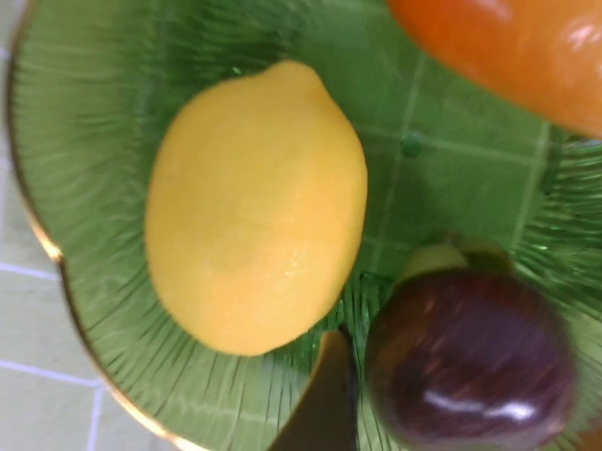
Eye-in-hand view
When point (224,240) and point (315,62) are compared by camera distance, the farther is point (315,62).
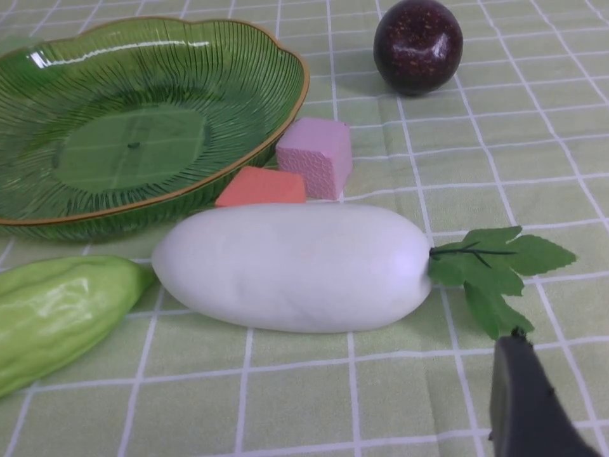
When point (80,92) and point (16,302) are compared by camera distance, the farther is point (80,92).
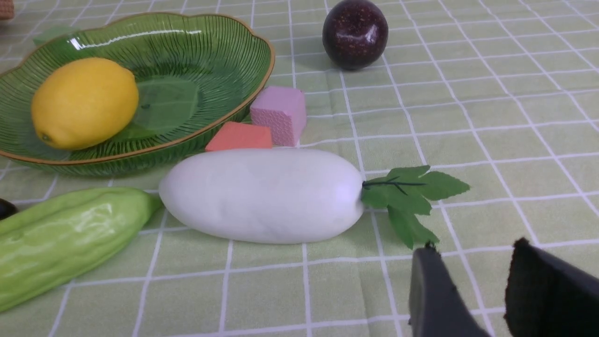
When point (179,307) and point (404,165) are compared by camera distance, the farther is point (404,165).
